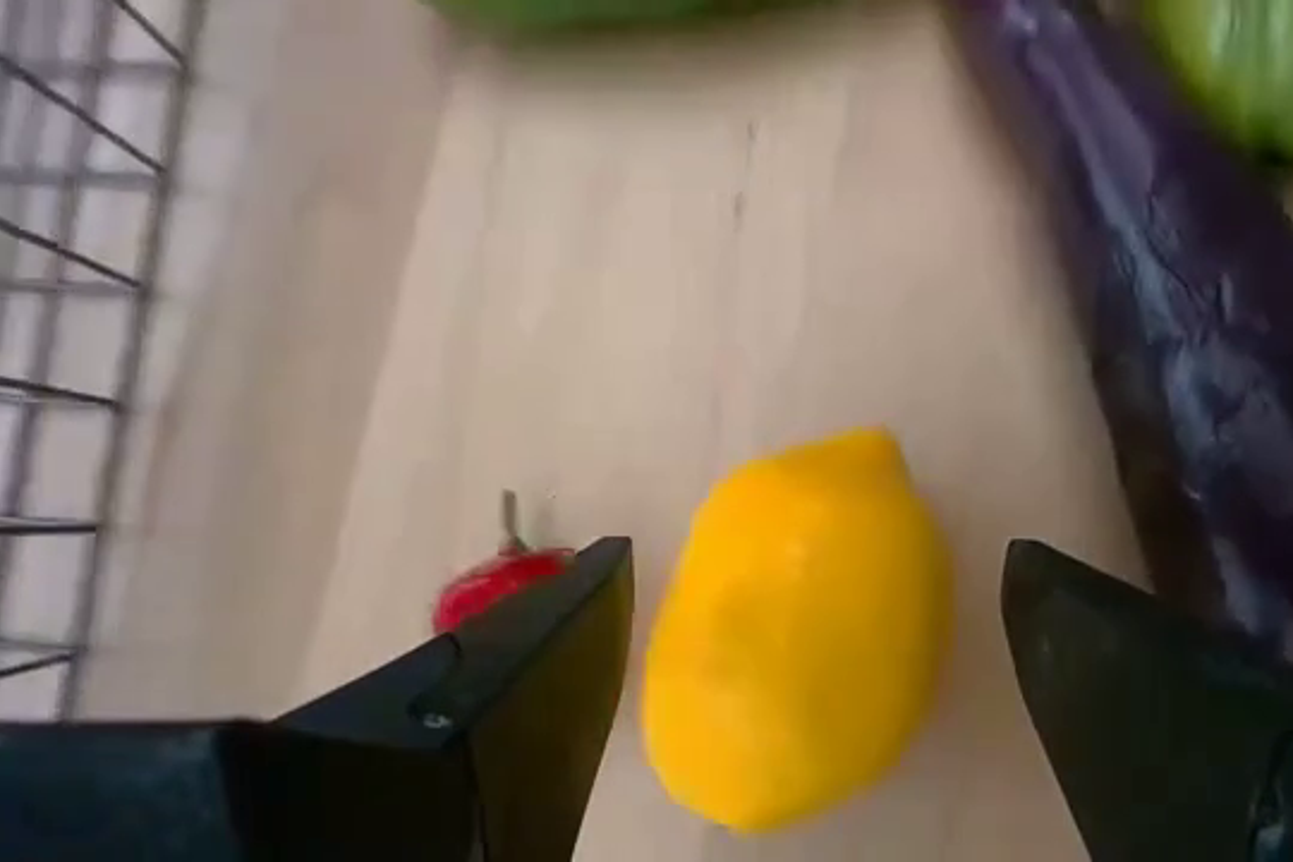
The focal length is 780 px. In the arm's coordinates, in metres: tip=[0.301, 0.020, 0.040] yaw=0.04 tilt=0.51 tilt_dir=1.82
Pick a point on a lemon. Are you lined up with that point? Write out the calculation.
Lemon: pixel (796, 628)
Where the gripper would land: (829, 571)
Gap right in the picture ≈ -0.005 m
Gap up in the picture ≈ -0.009 m
Picture right, in the arm's axes = (cos(yaw), sin(yaw)) = (cos(0.04), sin(0.04)) = (0.999, 0.040)
Picture up, in the arm's axes = (-sin(yaw), cos(yaw)) = (-0.040, 0.999)
Move = gap right * picture right + gap up * picture up = -0.005 * (0.999, 0.040) + (-0.009) * (-0.040, 0.999) = (-0.005, -0.009) m
Target = tip + move = (0.301, 0.020) + (-0.005, -0.009) = (0.296, 0.011) m
Distance to move = sqrt((-0.005)^2 + (-0.009)^2) = 0.010 m
Lined up (within 0.02 m)? 0.010 < 0.02, so yes
